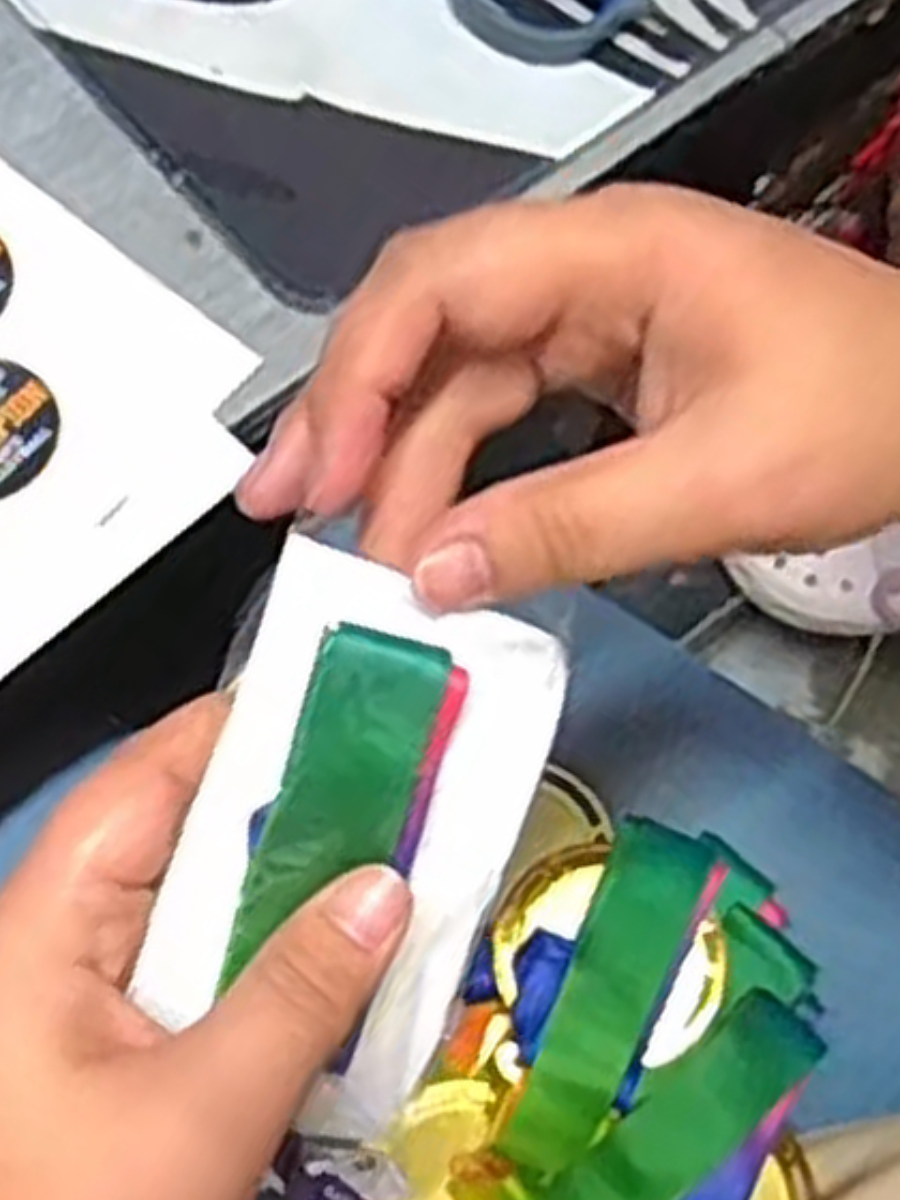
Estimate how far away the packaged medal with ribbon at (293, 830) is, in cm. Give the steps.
Endpoints: (491, 611), (296, 1130)
Actual span ≈ 10.4 cm
Apparent span = √((491 − 296)² + (1130 − 611)²) = 554 px
Focal length ≈ 1600 px
Depth = focal length × actual span ÷ apparent span = 1600 × 10.4 ÷ 554 = 30.0 cm
